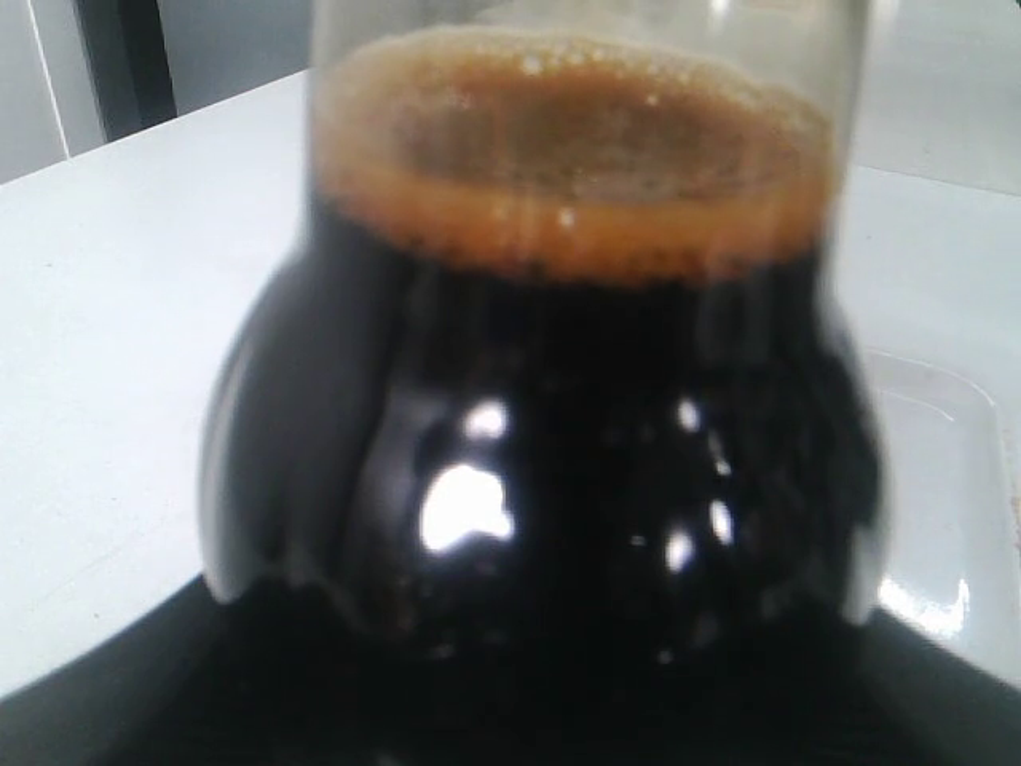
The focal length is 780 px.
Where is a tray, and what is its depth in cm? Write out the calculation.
Position in the image: (942, 481)
Endpoints: (894, 520), (1010, 512)
Size in the image = √((1010 - 894)² + (520 - 512)²) = 116 px
True size ≈ 4.5 cm
Distance = focal length · true size / size in the image = 780 · 4.5 / 116 = 30.3 cm
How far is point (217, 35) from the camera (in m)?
1.041
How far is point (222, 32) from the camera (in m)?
1.043
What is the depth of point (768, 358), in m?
0.380
